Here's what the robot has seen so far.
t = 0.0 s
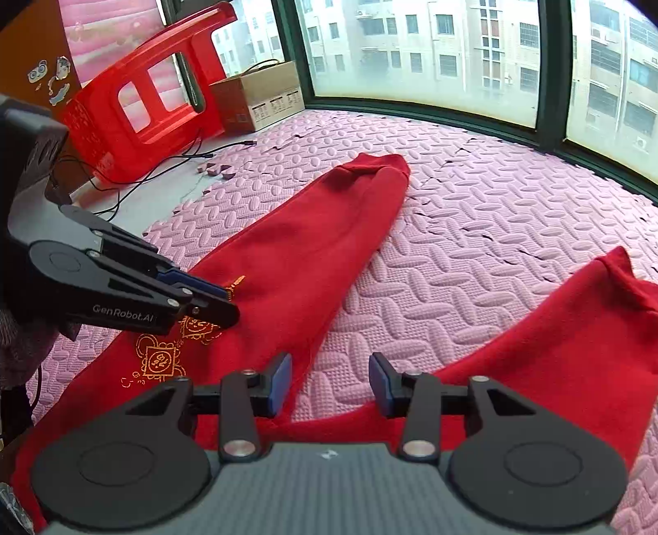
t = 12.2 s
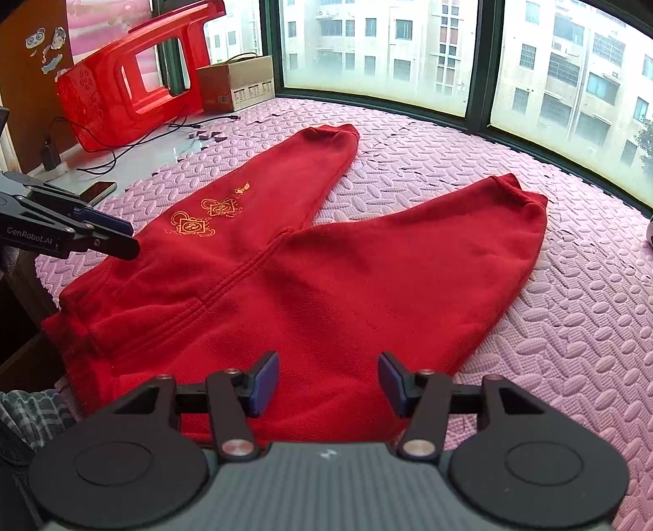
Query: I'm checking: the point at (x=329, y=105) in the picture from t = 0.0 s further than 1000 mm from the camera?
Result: no
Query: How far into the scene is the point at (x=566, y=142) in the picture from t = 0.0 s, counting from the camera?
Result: roughly 363 mm
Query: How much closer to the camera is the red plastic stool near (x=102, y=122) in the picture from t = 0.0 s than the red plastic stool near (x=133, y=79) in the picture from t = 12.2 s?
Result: 357 mm
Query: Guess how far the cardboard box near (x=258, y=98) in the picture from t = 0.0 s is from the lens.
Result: roughly 591 mm
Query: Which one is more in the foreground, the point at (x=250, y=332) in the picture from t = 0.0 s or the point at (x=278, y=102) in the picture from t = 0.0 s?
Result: the point at (x=250, y=332) in the picture from t = 0.0 s
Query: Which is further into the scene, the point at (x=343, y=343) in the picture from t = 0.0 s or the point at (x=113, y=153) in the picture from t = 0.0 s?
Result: the point at (x=113, y=153) in the picture from t = 0.0 s
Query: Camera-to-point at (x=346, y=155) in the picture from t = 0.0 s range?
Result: roughly 410 mm
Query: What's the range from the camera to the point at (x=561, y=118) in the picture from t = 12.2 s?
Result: roughly 459 mm
